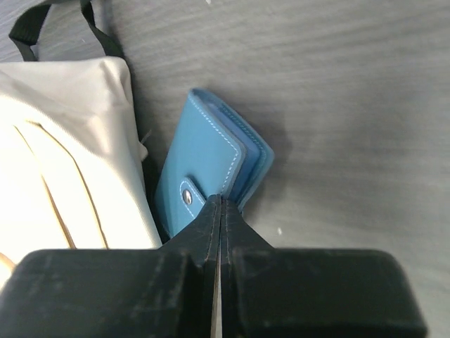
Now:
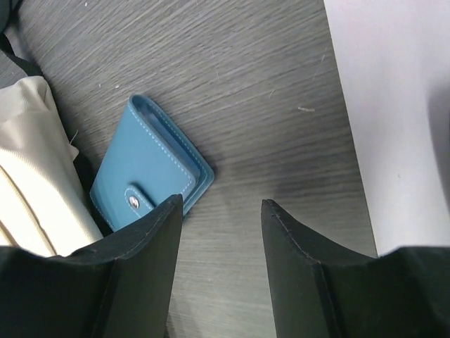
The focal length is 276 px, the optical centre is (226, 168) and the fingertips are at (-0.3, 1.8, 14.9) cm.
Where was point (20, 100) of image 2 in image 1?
[103, 88]
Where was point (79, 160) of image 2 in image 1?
[147, 161]
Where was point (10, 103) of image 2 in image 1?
[92, 90]
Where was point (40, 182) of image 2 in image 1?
[117, 188]
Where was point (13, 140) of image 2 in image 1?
[99, 142]
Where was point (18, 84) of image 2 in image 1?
[99, 65]
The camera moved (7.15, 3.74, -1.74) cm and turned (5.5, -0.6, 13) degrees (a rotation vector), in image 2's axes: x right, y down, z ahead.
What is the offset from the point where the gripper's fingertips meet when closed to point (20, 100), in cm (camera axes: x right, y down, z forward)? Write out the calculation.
Same point in image 1: (103, 88)
Lens distortion: small
Without the rotation = (103, 88) rotated by (-5.5, 0.6, -13) degrees = (97, 145)
Shift in x = 97 - 20 = 77 px
Pixels from centre = 97 - 226 = -129 px
Depth = (focal length × move right - pixels from centre × move ahead) / shift = (276 × 7.15 - (-129) × (-1.74)) / 77 = (1973.4 - 224.46) / 77 = 1748.94 / 77 = 22.7 cm
Right of the camera ≈ -17.2 cm
Down from the camera ≈ -5.7 cm
From the fingertips = (right, down, depth) - fingertips = (-17.2, -5.7, 22.7) - (-0.3, 1.8, 14.9) = (-16.9, -7.5, 7.8) cm
If I closed now, would that point be between the fingertips? no
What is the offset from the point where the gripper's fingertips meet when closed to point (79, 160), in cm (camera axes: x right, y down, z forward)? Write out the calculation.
Same point in image 1: (147, 161)
Lens distortion: small
Without the rotation = (147, 161) rotated by (-5.5, 0.6, -13) degrees = (153, 205)
Shift in x = 153 - 79 = 74 px
Pixels from centre = 153 - 226 = -73 px
Depth = (focal length × move right - pixels from centre × move ahead) / shift = (276 × 7.15 - (-73) × (-1.74)) / 74 = (1973.4 - 127.02) / 74 = 1846.38 / 74 = 25.0 cm
Right of the camera = (x - centre x) × depth / focal length = (79 - 226) × 25.0 / 276 = -13.3 cm
Down from the camera = (y - centre y) × depth / focal length = (160 - 168) × 25.0 / 276 = -0.7 cm
From the fingertips = (right, down, depth) - fingertips = (-13.3, -0.7, 25.0) - (-0.3, 1.8, 14.9) = (-13.0, -2.5, 10.1) cm
If I closed now, would that point be between the fingertips? no
